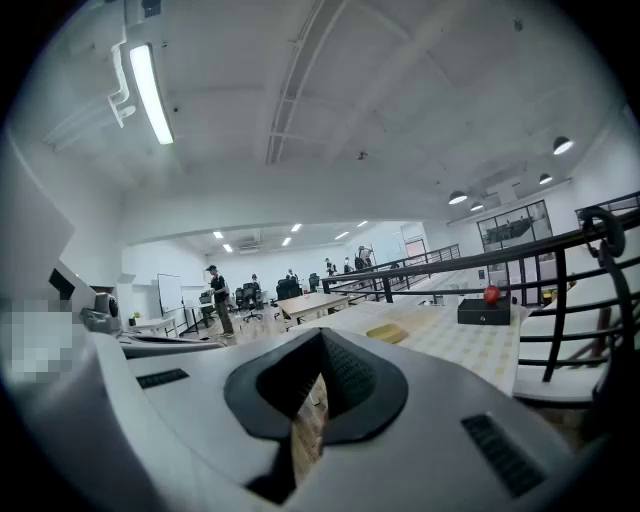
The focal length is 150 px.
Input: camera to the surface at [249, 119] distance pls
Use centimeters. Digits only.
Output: 172.1
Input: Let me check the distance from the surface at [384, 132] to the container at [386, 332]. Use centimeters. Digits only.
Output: 347.0
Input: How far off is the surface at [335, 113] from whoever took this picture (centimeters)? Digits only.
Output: 200.2
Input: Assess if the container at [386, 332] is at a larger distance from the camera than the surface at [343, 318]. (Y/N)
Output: N.
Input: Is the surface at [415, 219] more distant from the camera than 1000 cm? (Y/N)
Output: N.
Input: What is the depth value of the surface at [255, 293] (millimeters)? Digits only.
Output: 4518
